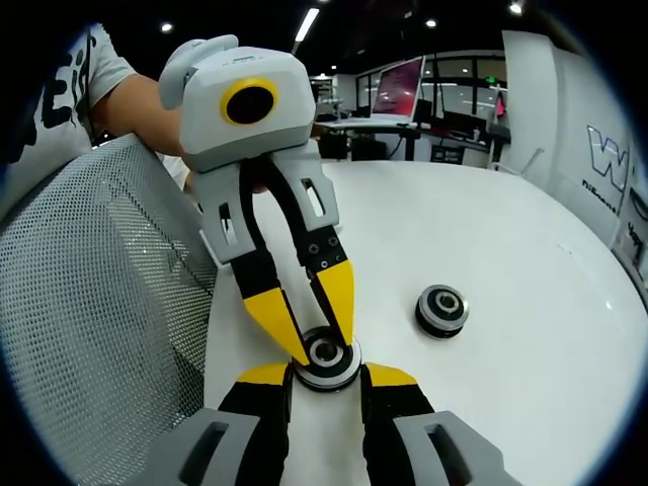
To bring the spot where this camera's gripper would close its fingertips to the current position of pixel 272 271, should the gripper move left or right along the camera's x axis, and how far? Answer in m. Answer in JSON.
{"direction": "left", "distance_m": 0.031}

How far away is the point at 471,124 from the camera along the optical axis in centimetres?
182.4

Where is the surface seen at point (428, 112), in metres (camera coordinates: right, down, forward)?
(1.207, -1.710, 1.878)

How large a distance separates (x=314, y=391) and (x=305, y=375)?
0.053 ft

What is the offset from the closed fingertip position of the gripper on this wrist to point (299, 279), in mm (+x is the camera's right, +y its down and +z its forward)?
(-28, -42, 66)

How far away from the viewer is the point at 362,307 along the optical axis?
165mm

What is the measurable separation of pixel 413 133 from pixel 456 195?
33.2cm

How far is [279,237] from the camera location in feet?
0.814

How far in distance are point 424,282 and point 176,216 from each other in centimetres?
26.8

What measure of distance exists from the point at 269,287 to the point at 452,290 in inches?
5.43

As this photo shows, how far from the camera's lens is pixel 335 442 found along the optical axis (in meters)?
0.087

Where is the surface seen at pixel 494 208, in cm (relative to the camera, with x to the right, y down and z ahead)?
(34.3, -10.2, 32.8)

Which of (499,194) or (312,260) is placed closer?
(312,260)

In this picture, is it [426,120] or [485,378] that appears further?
[426,120]

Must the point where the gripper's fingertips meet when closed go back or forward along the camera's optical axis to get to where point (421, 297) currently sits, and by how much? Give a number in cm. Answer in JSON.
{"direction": "forward", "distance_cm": 2.3}

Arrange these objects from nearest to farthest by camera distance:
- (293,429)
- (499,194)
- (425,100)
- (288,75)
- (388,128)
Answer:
(288,75), (293,429), (499,194), (388,128), (425,100)

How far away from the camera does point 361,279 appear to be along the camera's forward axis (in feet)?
0.619

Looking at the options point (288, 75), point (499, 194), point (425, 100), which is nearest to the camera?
point (288, 75)

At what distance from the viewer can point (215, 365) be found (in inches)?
4.91

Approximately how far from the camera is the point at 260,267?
10.7 centimetres

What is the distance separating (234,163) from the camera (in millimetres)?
104

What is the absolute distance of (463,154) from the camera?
160.0 cm

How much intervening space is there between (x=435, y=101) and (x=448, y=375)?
4.237 m

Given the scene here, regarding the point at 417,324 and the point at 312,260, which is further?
the point at 417,324

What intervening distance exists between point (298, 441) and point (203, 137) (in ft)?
0.539

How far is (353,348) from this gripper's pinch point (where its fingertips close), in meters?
0.016

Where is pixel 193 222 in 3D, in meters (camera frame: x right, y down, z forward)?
(-0.160, -0.044, 0.222)
